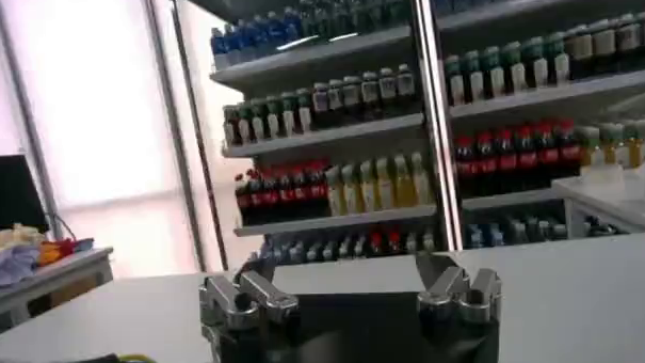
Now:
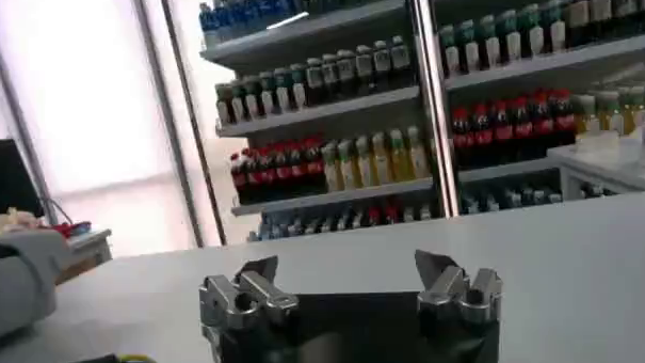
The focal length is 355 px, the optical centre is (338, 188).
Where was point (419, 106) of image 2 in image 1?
[424, 132]
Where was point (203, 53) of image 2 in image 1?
[212, 76]
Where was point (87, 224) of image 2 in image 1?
[91, 241]
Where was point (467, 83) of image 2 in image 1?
[471, 112]
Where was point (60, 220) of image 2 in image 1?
[64, 235]
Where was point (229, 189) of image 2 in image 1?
[233, 209]
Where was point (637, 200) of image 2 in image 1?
[642, 240]
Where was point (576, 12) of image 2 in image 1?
[579, 45]
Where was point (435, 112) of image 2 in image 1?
[439, 139]
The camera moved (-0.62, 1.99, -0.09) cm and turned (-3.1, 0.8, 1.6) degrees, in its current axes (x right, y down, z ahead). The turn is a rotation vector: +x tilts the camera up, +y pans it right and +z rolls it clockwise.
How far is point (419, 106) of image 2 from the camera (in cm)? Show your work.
Same point in image 1: (424, 132)
Lens distortion: small
Corrected for the turn = (424, 132) rotated by (3.1, -0.8, -1.6) degrees = (418, 110)
Shift in y = 110 - 106 = 4 px, too small to triangulate
Depth by eye ≈ 170.5 cm
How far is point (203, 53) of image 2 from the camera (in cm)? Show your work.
Same point in image 1: (212, 76)
Lens distortion: small
Corrected for the turn = (212, 76) rotated by (3.1, -0.8, -1.6) degrees = (201, 58)
Shift in y = 58 - 53 = 5 px, too small to triangulate
Depth by eye ≈ 157.3 cm
